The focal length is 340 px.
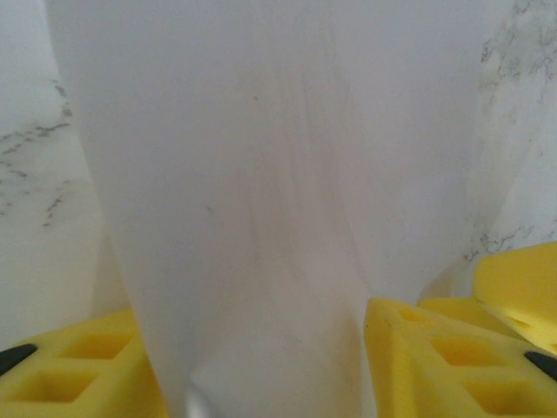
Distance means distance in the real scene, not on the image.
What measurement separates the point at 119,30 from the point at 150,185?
1.37 inches

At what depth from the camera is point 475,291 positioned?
0.347ft

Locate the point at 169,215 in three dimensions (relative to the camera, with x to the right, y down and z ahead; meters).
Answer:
(-0.027, 0.002, 0.084)

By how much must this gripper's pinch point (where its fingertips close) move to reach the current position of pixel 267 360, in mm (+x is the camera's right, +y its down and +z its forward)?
(-4, 20, 15)

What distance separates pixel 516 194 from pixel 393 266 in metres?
0.127

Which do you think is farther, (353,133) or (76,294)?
(353,133)

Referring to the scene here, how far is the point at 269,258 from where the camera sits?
10.5cm

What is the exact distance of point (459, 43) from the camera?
0.507 ft

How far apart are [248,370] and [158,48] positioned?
0.094m

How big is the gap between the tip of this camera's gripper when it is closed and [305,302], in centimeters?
2.3

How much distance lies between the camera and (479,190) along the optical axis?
184 millimetres

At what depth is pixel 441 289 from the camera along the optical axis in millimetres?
173

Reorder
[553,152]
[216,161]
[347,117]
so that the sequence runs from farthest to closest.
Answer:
[553,152] → [347,117] → [216,161]

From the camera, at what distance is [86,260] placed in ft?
0.252

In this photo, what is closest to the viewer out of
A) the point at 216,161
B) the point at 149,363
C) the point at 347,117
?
the point at 149,363

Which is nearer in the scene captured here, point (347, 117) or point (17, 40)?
point (17, 40)

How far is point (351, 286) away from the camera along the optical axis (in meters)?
0.131

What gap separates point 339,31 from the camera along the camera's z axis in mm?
112

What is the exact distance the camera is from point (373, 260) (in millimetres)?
138

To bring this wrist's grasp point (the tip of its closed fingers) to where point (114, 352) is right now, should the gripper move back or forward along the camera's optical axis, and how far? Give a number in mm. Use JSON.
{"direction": "back", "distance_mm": 24}

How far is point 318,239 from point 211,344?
4.7 cm

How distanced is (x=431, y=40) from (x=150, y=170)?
0.422 feet

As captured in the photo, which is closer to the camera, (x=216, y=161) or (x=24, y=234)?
(x=24, y=234)

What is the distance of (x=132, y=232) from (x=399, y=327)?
64 mm

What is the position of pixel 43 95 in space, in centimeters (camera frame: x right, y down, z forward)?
(-4.7, -2.3, 6.8)

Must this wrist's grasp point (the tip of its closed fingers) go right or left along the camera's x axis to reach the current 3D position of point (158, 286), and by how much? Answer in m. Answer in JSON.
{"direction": "left", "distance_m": 0.030}

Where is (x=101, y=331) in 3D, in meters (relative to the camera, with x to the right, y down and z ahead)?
(-0.037, 0.026, 0.070)
